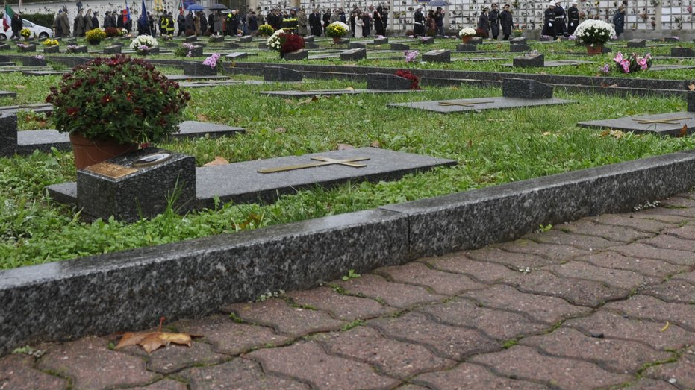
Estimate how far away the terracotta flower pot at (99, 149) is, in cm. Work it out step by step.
Opposite edges: (74, 158), (137, 146)
Actual size ≈ 36.2 cm
Size in pixels = √((137 − 74)² + (158 − 146)²) = 64 px
Focal length ≈ 830 px
Depth = focal length × actual size / size in pixels = 830 × 36.2 / 64 = 469.5 cm
